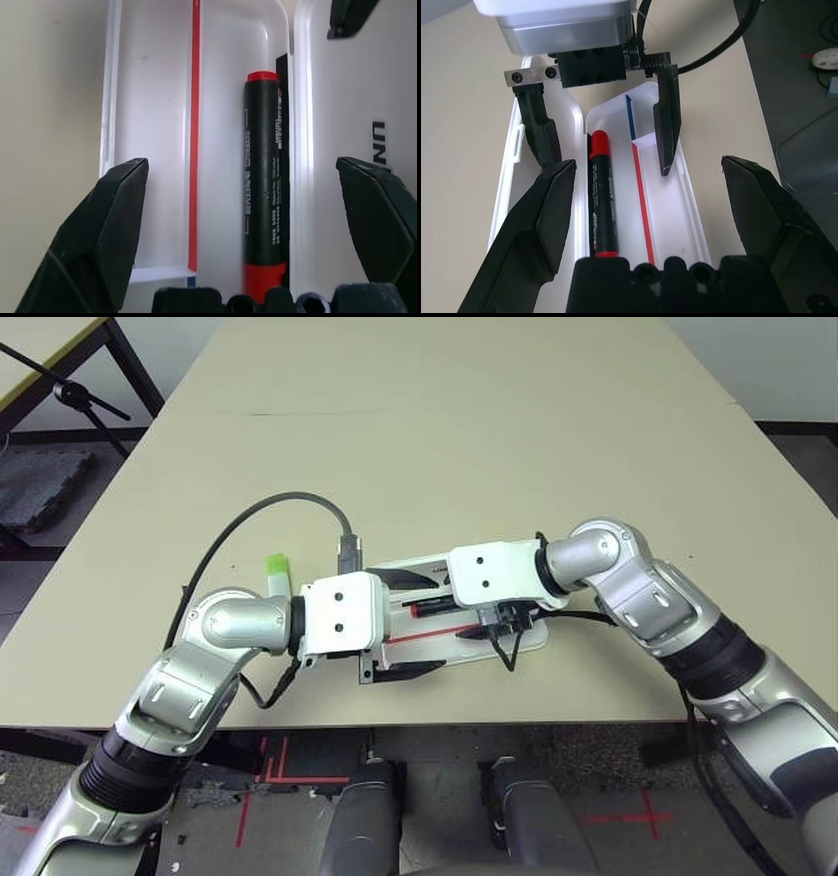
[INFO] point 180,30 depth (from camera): 15.8 cm
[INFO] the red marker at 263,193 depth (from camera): 15.0 cm
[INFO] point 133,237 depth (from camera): 10.1 cm
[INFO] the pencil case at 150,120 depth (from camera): 15.1 cm
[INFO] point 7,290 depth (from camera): 13.2 cm
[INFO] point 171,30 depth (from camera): 15.6 cm
